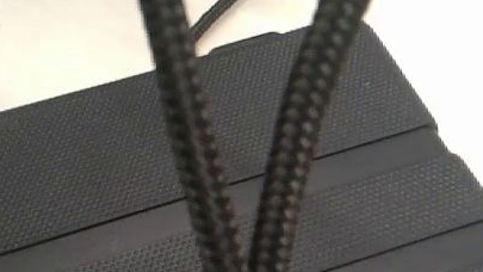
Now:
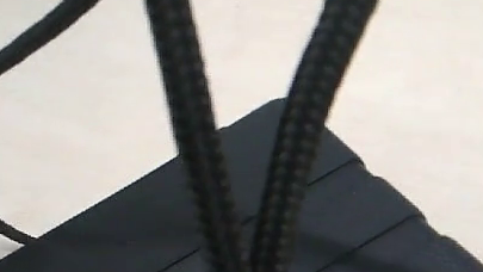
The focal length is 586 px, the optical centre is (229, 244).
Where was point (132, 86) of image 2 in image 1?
out of view
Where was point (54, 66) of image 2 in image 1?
out of view
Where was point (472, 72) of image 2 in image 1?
out of view
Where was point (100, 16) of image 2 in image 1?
out of view
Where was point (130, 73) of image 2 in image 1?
out of view
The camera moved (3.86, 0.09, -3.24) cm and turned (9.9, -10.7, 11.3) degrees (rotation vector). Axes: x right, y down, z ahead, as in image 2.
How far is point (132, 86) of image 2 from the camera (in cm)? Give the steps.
Match in image 1: out of view, so can't triangulate
Depth ≈ 39.8 cm
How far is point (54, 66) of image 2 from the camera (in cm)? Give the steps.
Match in image 1: out of view, so can't triangulate
Depth ≈ 44.4 cm
